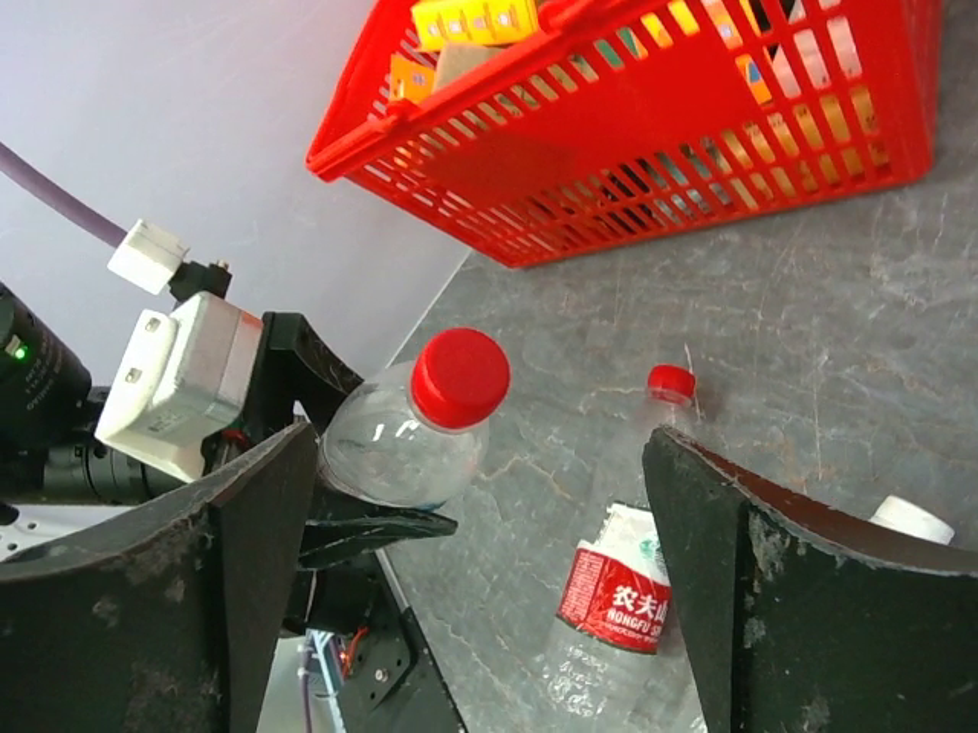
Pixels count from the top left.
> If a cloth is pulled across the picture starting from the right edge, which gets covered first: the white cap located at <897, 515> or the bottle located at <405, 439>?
the white cap
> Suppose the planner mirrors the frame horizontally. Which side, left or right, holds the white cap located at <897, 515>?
left
